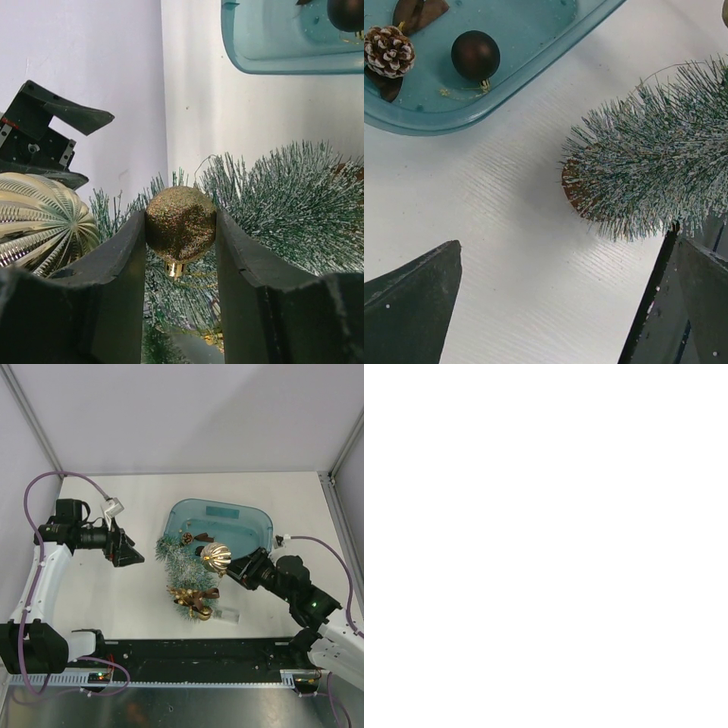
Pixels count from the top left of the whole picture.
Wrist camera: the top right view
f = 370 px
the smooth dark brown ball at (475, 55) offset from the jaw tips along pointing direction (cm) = 25
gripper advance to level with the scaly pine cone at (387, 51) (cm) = 23
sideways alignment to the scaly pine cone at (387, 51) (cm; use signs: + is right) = -16
